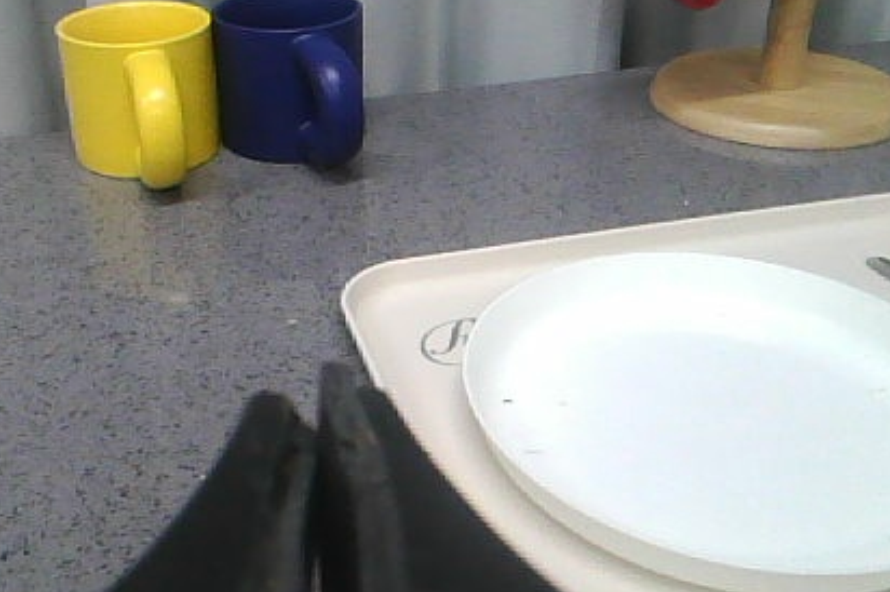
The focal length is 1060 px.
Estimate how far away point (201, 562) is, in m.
0.08
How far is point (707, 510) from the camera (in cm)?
35.1
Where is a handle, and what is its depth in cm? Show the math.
Location: (150, 74)
Edges: (147, 50), (166, 187)
Apparent size = √((166 - 147)² + (187 - 50)²) = 138 px
True size ≈ 7.4 cm
Depth = focal length × true size / apparent size = 1060 × 7.4 / 138 = 56.8 cm
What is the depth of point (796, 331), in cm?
43.1
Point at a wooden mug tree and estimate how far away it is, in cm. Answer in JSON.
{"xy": [778, 96], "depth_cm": 64.9}
